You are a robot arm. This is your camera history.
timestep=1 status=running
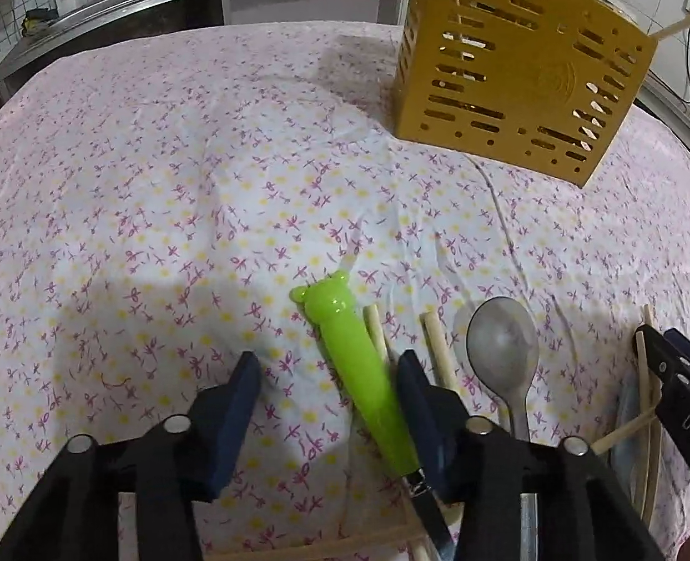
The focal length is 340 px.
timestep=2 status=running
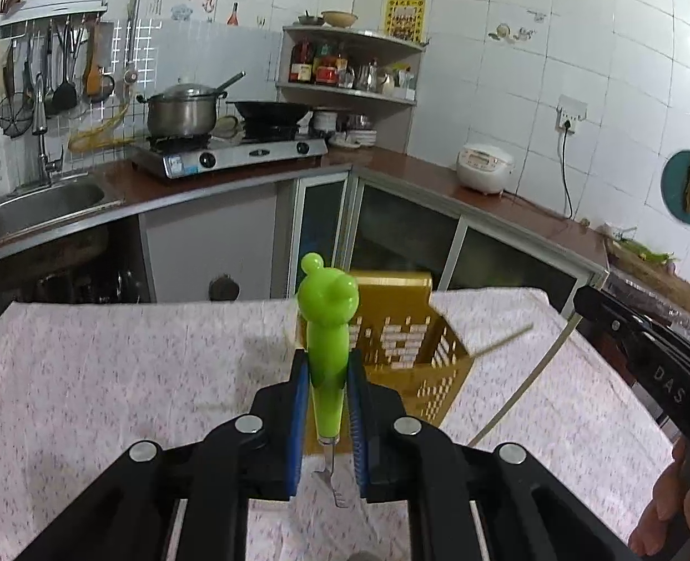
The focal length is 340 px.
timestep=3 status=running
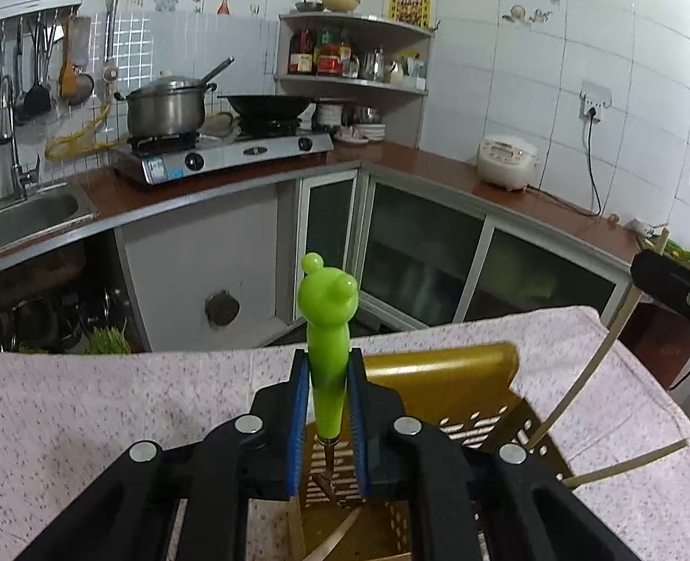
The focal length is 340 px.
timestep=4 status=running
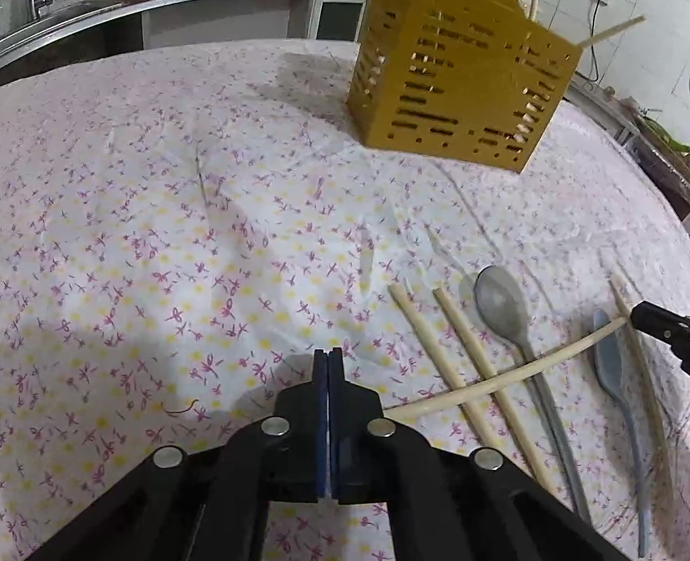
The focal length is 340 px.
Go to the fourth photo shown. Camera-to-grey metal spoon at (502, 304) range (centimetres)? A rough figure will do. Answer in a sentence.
The estimated depth of the grey metal spoon at (502, 304) from the camera is 17 cm.
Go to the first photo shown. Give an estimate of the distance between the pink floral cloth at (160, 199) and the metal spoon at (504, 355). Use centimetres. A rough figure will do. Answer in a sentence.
From the pink floral cloth at (160, 199) to the metal spoon at (504, 355) it is 18 cm.
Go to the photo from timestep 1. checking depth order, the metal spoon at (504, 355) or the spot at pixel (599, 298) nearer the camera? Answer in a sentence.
In the depth comparison of the metal spoon at (504, 355) and the spot at pixel (599, 298), the closer one is the metal spoon at (504, 355).
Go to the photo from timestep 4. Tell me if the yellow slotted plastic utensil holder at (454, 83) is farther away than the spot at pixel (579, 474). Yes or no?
yes
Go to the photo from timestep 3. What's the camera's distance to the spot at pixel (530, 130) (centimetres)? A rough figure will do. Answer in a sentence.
In camera coordinates, the spot at pixel (530, 130) has a depth of 129 cm.
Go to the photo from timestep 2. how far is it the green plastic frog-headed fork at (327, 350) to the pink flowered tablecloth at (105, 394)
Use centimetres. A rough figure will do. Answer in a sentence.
The distance of the green plastic frog-headed fork at (327, 350) from the pink flowered tablecloth at (105, 394) is about 35 cm.
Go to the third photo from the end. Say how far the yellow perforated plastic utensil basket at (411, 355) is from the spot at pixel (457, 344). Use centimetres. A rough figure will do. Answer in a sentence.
From the yellow perforated plastic utensil basket at (411, 355) to the spot at pixel (457, 344) it is 7 cm.
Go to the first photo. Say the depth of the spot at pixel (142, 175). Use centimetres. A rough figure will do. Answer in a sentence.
The distance from the camera to the spot at pixel (142, 175) is 16 cm.
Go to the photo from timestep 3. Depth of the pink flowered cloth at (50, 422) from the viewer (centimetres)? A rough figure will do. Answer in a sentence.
The z-distance from the camera to the pink flowered cloth at (50, 422) is 22 cm.
